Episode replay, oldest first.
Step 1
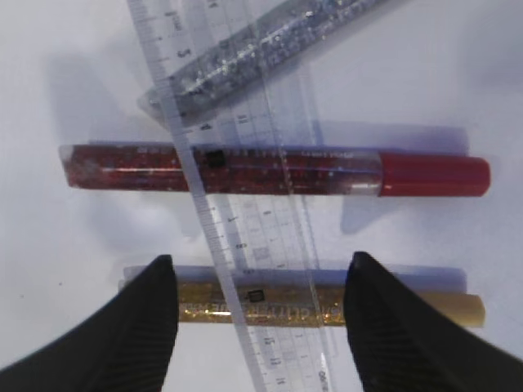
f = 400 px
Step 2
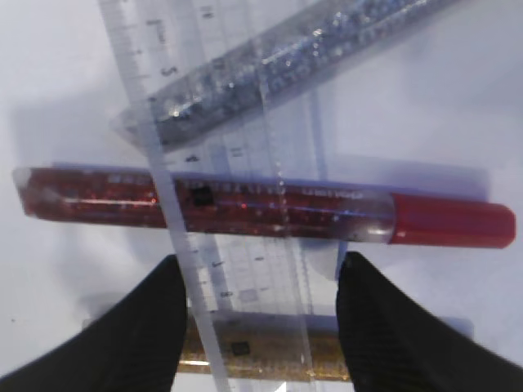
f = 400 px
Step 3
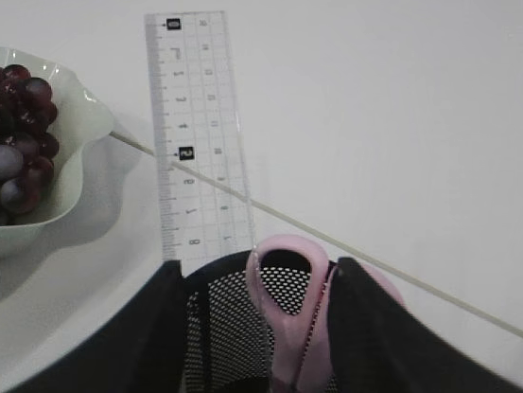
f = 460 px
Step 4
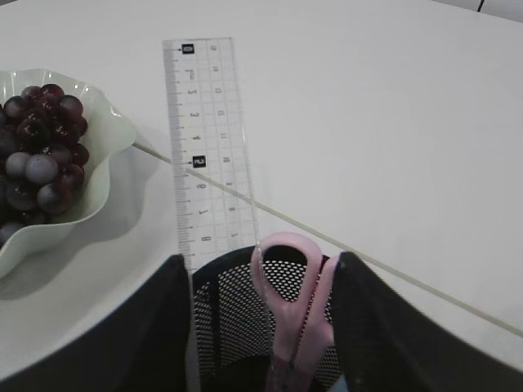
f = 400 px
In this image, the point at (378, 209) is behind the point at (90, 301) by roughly 7.1 centimeters.
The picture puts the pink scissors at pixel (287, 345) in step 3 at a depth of 15.9 centimeters.
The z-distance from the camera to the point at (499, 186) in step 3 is 34.4 centimeters.
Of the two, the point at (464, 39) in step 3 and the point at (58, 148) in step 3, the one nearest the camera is the point at (58, 148) in step 3.
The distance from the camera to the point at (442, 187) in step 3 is 34.0 centimeters.
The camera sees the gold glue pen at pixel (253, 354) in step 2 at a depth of 12.5 centimeters.
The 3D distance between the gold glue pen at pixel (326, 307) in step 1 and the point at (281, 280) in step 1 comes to 1.9 centimeters.
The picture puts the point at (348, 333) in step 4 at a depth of 10.3 centimeters.
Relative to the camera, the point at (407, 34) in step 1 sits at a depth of 11.9 centimeters.
